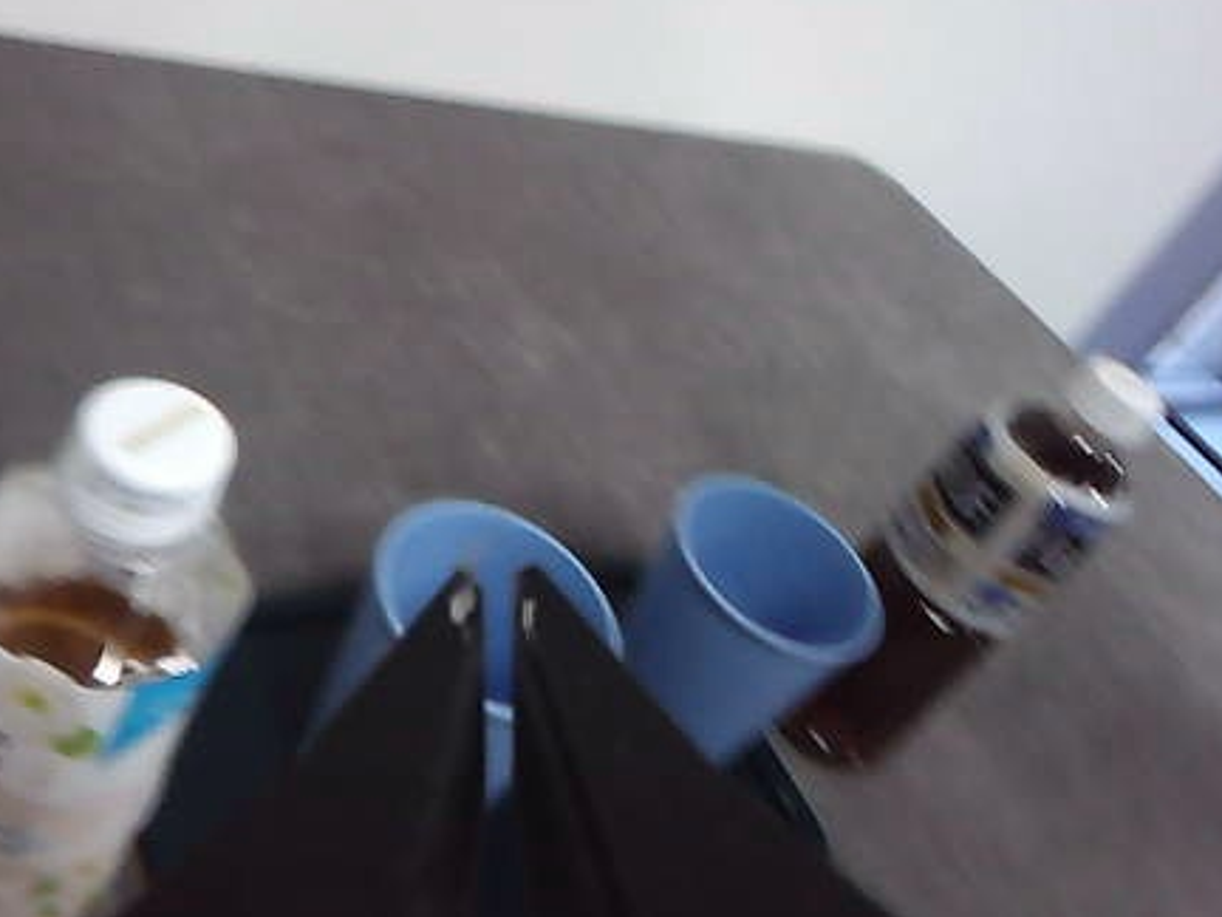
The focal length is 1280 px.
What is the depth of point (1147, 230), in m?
1.531
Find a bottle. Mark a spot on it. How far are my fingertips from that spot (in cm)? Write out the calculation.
Where the fingertips would meet: at (509, 610), depth: about 12.3 cm
Bottle: at (1028, 491), depth: about 48.6 cm
Forward = object depth - fingertip depth = 48.6 - 12.3 = 36.3 cm
Right of the fingertips: about 19.8 cm
Down from the fingertips: about 4.2 cm
Total distance = sqrt(forward^2 + right^2 + down^2) = sqrt(36.3^2 + 19.8^2 + 4.2^2) = 41.6 cm
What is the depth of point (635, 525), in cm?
64.2
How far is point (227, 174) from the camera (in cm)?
72.5
